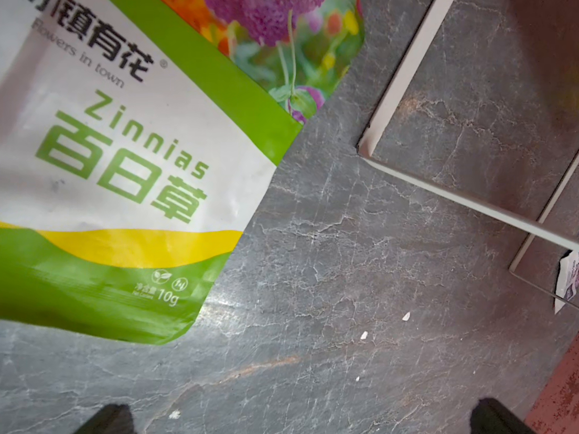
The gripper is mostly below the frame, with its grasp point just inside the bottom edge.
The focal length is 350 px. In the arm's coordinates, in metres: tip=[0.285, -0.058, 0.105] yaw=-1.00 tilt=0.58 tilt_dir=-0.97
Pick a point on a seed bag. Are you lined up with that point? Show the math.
Seed bag: pixel (64, 182)
Going straight down, the gripper lands at: (195, 261)
Error right in the picture ≈ -0.040 m
Error up in the picture ≈ 0.045 m
Picture right, in the arm's axes = (cos(yaw), sin(yaw)) = (cos(-1.00), sin(-1.00)) = (0.540, -0.841)
Picture up, in the arm's axes = (-sin(yaw), cos(yaw)) = (0.841, 0.540)
Move = error right * picture right + error up * picture up = -0.040 * (0.540, -0.841) + 0.045 * (0.841, 0.540) = (0.016, 0.058) m
Target = tip + move = (0.285, -0.058) + (0.016, 0.058) = (0.301, 0.000) m
Distance to move = sqrt(0.016^2 + 0.058^2) = 0.060 m
Lined up (within 0.02 m)? 0.060 >= 0.02, so no
